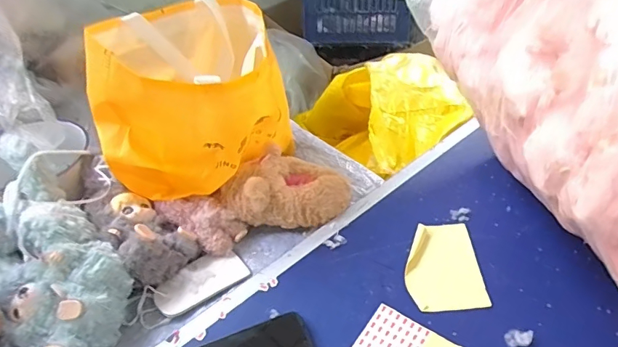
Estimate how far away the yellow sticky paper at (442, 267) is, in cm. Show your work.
Endpoints: (447, 224), (447, 311)
Real size ≈ 10.7 cm
Apparent size = 311 − 224 = 87 px
Focal length ≈ 430 px
Depth = focal length × real size ÷ apparent size = 430 × 10.7 ÷ 87 = 52.9 cm
